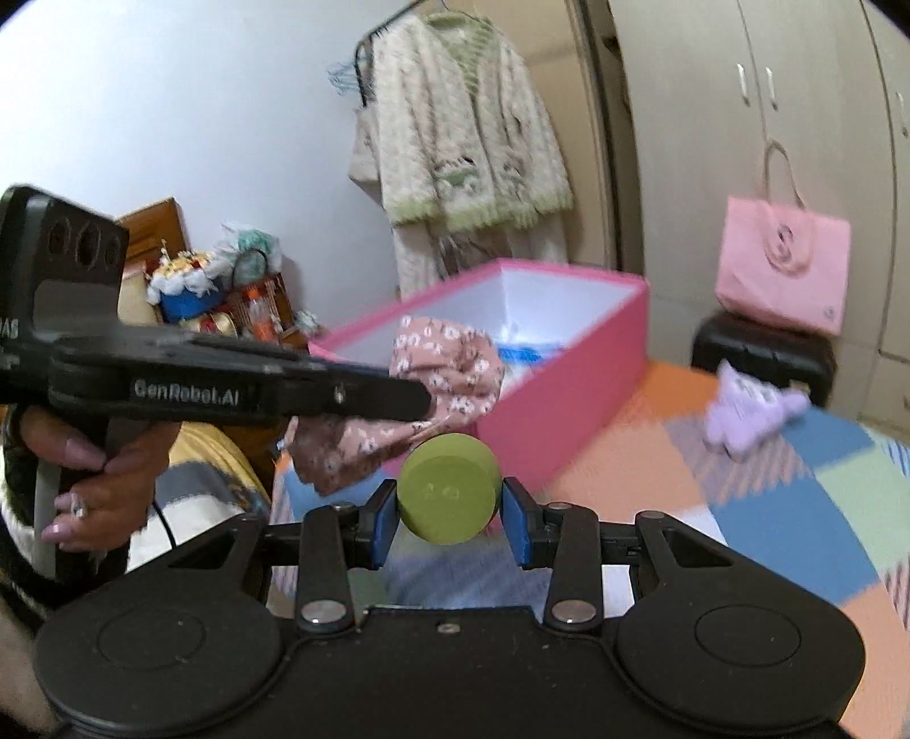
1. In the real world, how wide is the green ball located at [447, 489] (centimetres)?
Approx. 3.4 cm.
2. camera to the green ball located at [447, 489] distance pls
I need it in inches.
Approx. 5.2 in.
